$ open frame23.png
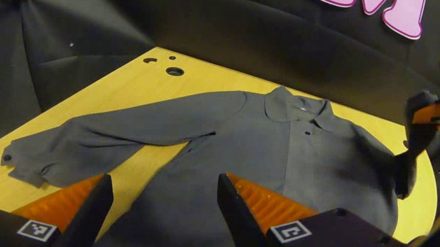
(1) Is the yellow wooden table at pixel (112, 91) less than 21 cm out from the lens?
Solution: no
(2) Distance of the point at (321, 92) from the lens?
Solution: 65.2 cm
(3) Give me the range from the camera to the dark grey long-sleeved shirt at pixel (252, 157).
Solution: 41.7 cm
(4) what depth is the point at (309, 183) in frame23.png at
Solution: 38.7 cm
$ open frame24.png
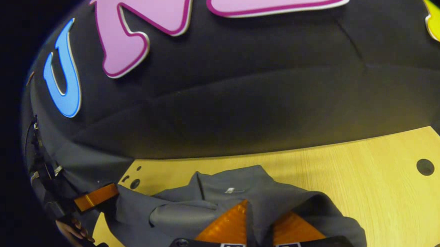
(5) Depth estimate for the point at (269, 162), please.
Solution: 35.5 cm
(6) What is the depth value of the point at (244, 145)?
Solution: 35.5 cm
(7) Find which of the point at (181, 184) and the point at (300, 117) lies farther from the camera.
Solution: the point at (181, 184)
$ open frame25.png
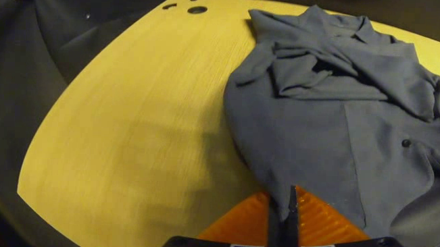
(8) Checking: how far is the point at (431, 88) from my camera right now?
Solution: 22.8 cm
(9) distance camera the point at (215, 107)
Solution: 30.5 cm
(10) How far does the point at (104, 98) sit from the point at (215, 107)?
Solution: 19.9 cm
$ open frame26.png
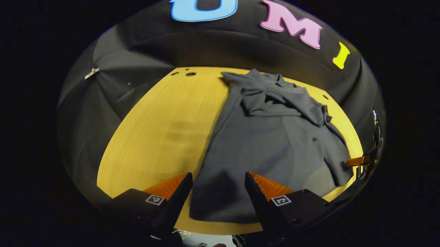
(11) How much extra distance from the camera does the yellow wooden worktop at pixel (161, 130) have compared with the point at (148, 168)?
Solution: 6.9 cm
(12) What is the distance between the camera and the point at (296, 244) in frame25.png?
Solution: 8.1 cm
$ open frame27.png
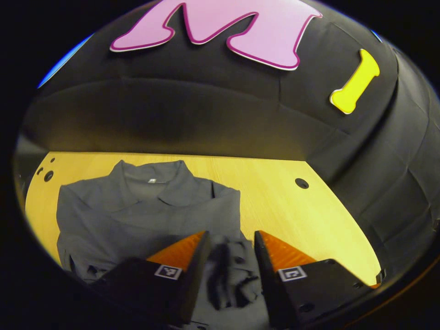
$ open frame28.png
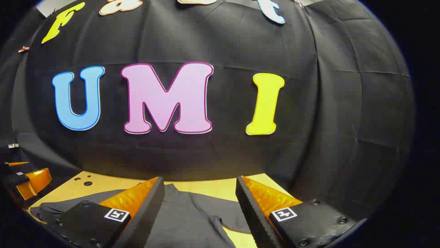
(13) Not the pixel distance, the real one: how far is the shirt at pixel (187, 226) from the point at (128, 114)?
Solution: 51.6 cm
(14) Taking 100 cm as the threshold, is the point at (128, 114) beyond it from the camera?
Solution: no
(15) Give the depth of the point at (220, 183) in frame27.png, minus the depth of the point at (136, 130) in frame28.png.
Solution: -16.7 cm
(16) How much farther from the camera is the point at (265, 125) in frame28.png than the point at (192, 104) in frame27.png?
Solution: 40.2 cm
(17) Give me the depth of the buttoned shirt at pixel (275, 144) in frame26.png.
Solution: 22.3 cm
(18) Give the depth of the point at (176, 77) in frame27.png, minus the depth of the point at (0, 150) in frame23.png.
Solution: -5.9 cm
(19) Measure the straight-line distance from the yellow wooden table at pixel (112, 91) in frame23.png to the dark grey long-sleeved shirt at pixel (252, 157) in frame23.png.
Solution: 37.6 cm
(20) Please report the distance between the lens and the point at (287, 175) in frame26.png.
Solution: 17.0 cm
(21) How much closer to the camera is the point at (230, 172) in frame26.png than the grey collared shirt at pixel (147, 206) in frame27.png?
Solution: 6.8 cm
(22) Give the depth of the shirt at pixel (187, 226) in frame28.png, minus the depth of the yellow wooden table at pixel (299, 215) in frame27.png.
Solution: 5.9 cm
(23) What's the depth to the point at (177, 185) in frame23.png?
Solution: 33.7 cm
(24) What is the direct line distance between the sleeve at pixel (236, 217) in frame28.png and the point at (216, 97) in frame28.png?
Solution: 53.0 cm
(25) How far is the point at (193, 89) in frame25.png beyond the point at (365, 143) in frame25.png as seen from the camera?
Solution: 10.2 cm
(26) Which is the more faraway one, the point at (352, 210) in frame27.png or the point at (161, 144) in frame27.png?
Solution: the point at (352, 210) in frame27.png
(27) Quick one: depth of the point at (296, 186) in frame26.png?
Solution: 14.9 cm
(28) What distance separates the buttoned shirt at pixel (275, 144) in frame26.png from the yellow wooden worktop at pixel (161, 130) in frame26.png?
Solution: 27.0 cm
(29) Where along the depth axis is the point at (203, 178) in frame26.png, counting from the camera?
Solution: 17.2 cm
